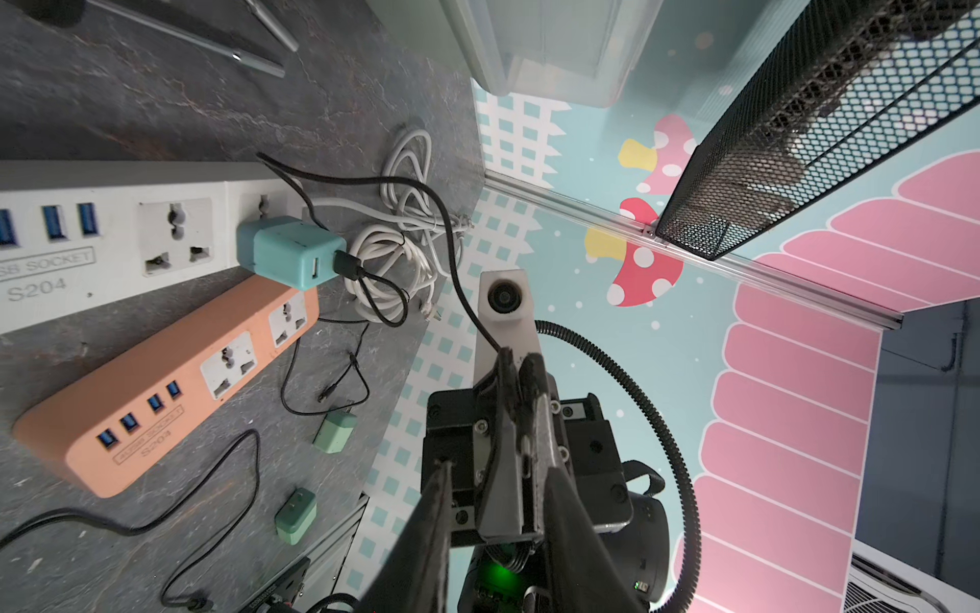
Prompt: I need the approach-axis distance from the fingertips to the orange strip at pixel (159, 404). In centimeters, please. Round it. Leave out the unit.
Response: 8

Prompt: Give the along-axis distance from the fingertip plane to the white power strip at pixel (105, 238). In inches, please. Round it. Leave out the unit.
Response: 3

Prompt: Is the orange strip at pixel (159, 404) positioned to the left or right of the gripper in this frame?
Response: left

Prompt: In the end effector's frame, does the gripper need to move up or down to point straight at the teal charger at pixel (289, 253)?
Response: up

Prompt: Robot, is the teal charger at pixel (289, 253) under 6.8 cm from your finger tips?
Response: no

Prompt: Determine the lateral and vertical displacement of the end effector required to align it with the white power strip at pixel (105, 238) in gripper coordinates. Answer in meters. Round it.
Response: 0.16 to the left, then 0.04 up

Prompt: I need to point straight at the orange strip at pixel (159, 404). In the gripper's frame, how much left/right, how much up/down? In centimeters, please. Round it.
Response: 18 to the left, then 5 down

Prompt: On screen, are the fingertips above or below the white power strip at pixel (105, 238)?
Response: below

